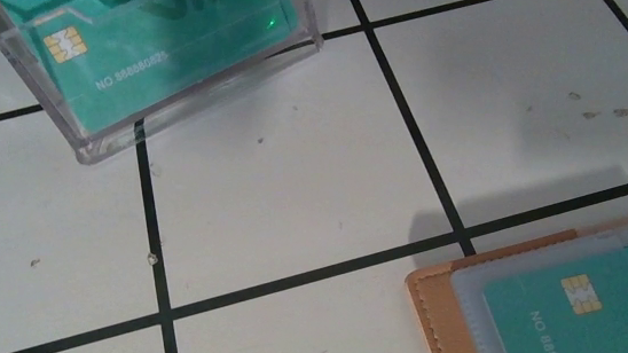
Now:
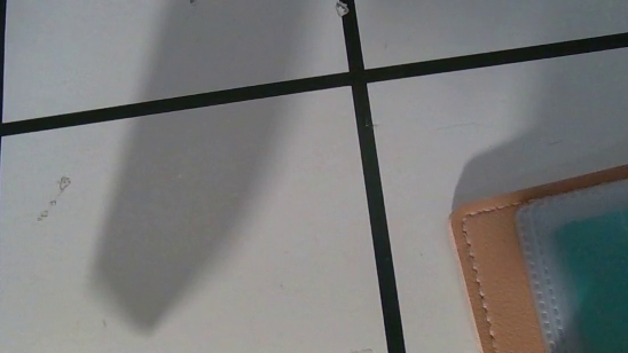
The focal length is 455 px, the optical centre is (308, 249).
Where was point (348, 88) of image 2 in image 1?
[159, 327]
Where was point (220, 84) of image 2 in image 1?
[54, 335]
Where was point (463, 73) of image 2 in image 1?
[248, 303]
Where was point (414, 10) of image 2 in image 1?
[208, 254]
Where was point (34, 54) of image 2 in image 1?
out of view
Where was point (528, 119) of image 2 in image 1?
[300, 336]
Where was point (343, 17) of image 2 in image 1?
[153, 266]
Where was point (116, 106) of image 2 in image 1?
out of view
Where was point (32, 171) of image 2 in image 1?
out of view
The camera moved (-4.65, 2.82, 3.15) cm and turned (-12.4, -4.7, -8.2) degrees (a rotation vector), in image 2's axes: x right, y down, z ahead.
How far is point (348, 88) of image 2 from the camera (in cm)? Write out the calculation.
Same point in image 1: (159, 327)
Lens distortion: small
Without the rotation = (159, 327) rotated by (12.4, 4.7, 8.2) degrees = (198, 209)
Disparity in x = 198 - 348 = -150 px
Pixels from centre = 198 - 308 = -110 px
Depth = (focal length · move right - pixels from centre · move ahead) / disparity = (455 · (-4.65) - (-110) · 3.15) / (-150) = (-2115.75 - (-346.5)) / (-150) = -1769.25 / (-150) = 11.8 cm
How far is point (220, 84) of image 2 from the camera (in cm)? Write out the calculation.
Same point in image 1: (54, 335)
Lens distortion: small
Without the rotation = (54, 335) rotated by (12.4, 4.7, 8.2) degrees = (101, 202)
Disparity in x = 101 - 220 = -119 px
Pixels from centre = 101 - 308 = -207 px
Depth = (focal length · move right - pixels from centre · move ahead) / disparity = (455 · (-4.65) - (-207) · 3.15) / (-119) = (-2115.75 - (-652.05)) / (-119) = -1463.7 / (-119) = 12.3 cm
